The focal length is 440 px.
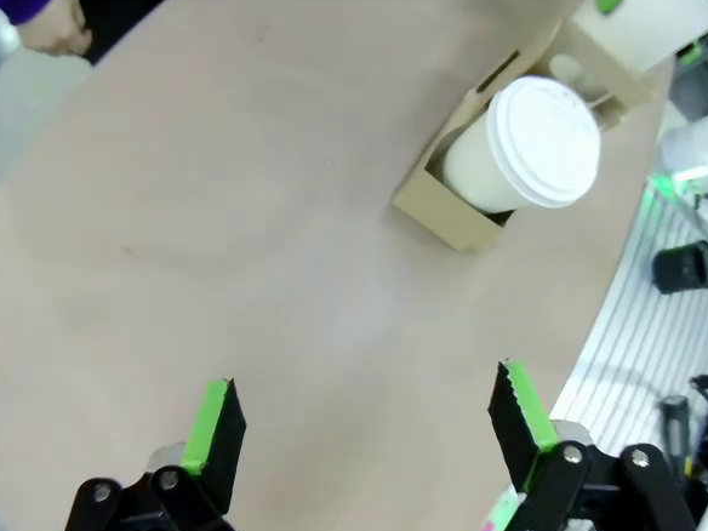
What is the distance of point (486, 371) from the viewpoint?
412 mm

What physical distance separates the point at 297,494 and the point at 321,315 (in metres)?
0.167

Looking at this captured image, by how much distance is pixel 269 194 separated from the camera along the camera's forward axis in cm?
39.9

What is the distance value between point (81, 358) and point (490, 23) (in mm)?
592

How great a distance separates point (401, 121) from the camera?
1.429ft

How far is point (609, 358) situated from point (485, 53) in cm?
48.9

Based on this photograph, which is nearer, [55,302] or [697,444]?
[55,302]

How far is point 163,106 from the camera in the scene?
39.3 cm

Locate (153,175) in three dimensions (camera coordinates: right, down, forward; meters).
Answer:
(-0.190, -0.087, 0.382)

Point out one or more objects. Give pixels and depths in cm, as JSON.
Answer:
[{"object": "carrier", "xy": [440, 209], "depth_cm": 36.9}, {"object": "seated cup", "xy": [546, 141], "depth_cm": 26.0}]

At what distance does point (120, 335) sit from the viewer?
0.355m

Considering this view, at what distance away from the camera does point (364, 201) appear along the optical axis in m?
0.415

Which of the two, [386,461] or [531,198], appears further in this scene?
[386,461]

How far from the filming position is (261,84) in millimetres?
414

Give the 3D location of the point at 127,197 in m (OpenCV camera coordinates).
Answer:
(-0.213, -0.066, 0.374)

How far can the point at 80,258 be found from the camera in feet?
1.172

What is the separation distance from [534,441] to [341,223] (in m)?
0.327

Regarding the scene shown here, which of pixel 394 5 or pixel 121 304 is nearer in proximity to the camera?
pixel 121 304
